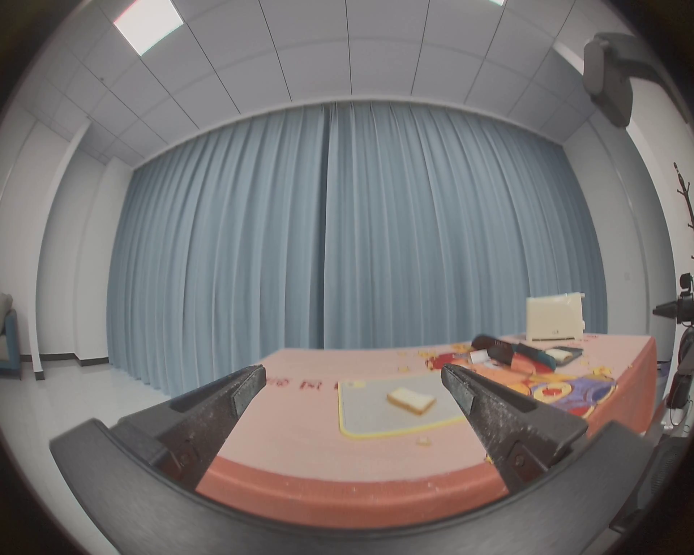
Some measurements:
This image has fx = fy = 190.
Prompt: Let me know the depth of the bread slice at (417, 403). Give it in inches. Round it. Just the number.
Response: 10

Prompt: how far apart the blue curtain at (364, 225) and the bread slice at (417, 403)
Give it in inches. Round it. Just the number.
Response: 46

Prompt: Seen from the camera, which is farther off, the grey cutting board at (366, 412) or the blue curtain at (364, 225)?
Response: blue curtain

